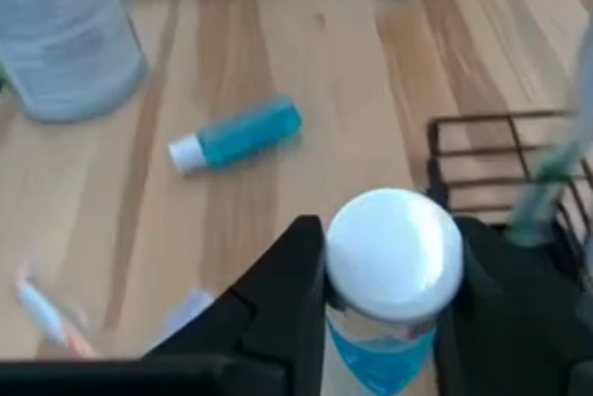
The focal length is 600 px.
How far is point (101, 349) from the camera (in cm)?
31.8
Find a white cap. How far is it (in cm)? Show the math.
Position in the image: (394, 237)
Edges: (394, 189), (394, 321)
Span in the image = 321 − 189 = 132 px
Real span ≈ 2.1 cm
Depth = focal length × real span / span in the image = 600 × 2.1 / 132 = 9.5 cm
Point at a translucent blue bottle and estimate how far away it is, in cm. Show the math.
Position in the image: (244, 134)
Edges: (175, 163), (297, 112)
Span in the image = √((297 − 175)² + (163 − 112)²) = 132 px
Real span ≈ 8.9 cm
Depth = focal length × real span / span in the image = 600 × 8.9 / 132 = 40.5 cm
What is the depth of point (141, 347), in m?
0.317
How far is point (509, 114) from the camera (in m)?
0.416
